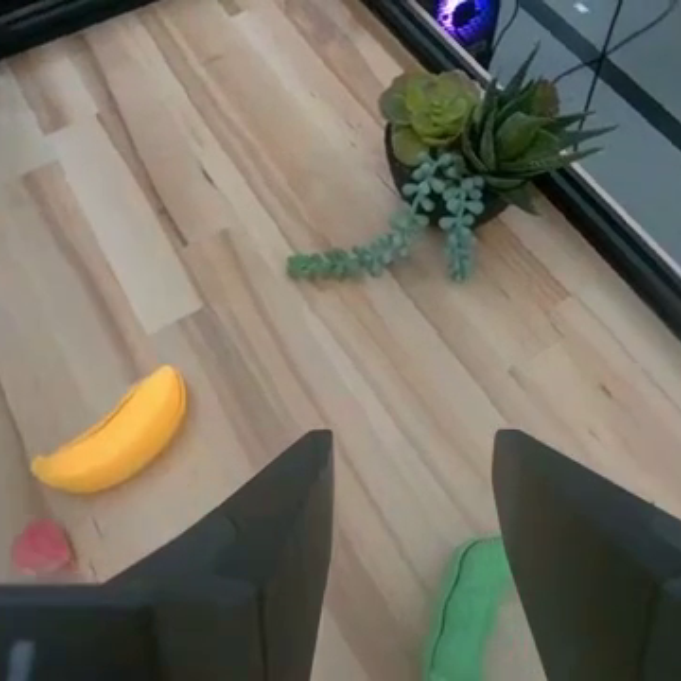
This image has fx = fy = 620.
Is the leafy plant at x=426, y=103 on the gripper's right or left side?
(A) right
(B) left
(A) right
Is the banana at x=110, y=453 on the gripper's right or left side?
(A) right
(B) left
(B) left
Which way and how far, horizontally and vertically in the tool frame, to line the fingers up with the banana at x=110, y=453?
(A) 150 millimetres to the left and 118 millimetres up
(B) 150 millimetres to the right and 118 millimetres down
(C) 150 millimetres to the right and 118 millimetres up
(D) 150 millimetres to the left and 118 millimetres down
(D) 150 millimetres to the left and 118 millimetres down
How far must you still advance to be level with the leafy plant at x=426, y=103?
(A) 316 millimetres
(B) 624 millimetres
(A) 316 millimetres
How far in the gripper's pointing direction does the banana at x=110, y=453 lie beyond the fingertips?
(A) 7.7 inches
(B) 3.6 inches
(A) 7.7 inches
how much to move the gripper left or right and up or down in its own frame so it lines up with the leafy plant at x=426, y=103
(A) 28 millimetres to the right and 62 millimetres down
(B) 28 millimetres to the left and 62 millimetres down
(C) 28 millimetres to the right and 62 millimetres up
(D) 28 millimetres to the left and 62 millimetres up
(C) 28 millimetres to the right and 62 millimetres up
